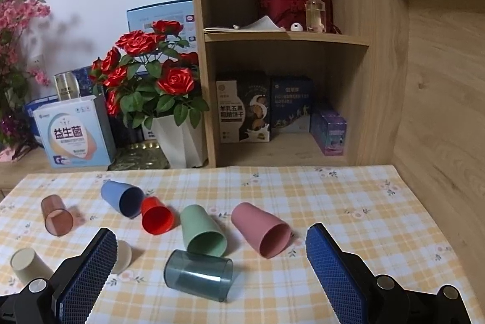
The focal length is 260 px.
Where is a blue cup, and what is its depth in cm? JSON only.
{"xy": [125, 197], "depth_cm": 55.3}
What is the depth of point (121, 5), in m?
0.83
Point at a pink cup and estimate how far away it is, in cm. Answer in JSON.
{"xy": [275, 241], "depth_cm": 44.9}
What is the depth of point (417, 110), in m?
0.49
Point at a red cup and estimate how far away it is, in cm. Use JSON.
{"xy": [158, 218], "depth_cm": 51.9}
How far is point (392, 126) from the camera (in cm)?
59.2
